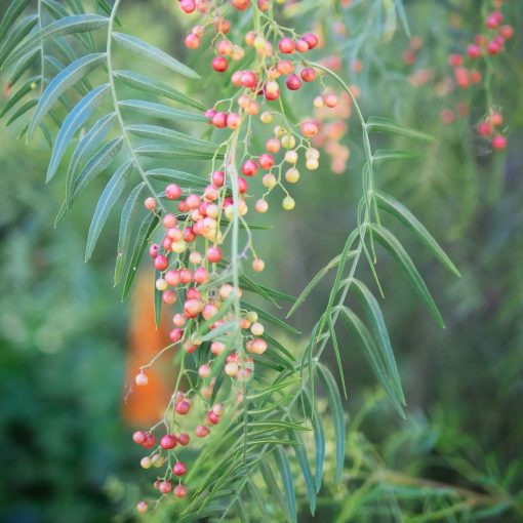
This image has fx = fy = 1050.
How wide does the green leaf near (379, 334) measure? Approx. 0.5 centimetres
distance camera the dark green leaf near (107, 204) Approx. 39.2 centimetres
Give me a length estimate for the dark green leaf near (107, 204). Approx. 4.1 centimetres
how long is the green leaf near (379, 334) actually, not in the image Approx. 5.0 centimetres
